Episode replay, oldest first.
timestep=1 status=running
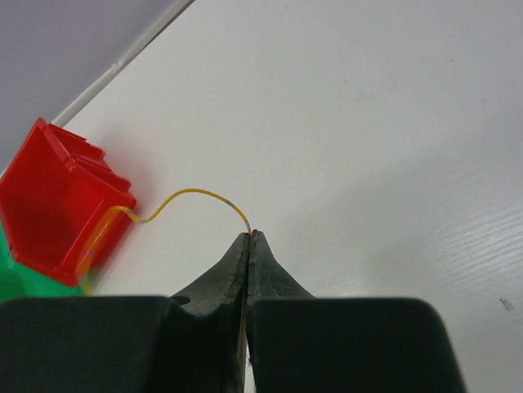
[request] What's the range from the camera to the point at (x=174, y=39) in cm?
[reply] The point at (x=174, y=39) sits about 44.1 cm away.
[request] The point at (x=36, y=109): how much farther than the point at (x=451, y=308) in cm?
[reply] Just about 35.5 cm.
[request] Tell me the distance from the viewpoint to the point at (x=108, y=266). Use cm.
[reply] 37.3 cm, roughly.
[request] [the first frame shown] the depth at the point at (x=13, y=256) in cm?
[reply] 33.8 cm.
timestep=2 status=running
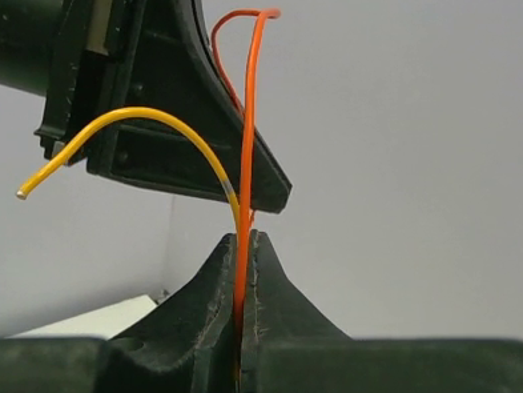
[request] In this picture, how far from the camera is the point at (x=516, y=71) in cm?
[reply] It's 38.4 cm away.
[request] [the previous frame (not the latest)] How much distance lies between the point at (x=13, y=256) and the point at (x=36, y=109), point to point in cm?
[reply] Around 32.3 cm, point to point.
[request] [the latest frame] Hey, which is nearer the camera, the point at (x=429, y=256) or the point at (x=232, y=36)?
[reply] The point at (x=429, y=256) is closer.
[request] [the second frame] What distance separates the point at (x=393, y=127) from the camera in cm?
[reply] Estimated at 47.0 cm.
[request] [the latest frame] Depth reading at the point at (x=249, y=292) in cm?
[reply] About 9.9 cm.
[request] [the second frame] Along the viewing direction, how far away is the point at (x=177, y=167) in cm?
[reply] Looks like 22.9 cm.
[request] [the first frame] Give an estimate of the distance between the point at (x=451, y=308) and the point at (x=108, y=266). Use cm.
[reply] The distance is about 34.5 cm.
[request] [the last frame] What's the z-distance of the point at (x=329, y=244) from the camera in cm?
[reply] Close to 55.1 cm.
